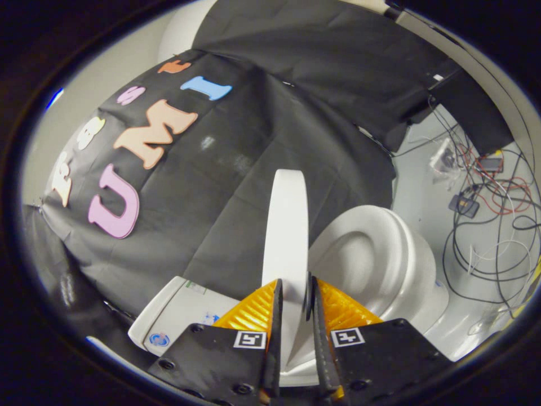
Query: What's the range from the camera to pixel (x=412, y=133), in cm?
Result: It's 81.6cm away.
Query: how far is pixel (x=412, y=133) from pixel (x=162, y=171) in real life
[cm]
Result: 137.8cm
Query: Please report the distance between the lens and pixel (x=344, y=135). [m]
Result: The depth is 0.865m.
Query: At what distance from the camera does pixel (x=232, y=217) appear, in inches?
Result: It's about 28.6in away.
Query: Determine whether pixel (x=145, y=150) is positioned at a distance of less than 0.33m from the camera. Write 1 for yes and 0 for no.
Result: 0
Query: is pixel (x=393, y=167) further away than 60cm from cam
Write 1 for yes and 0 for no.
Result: 1
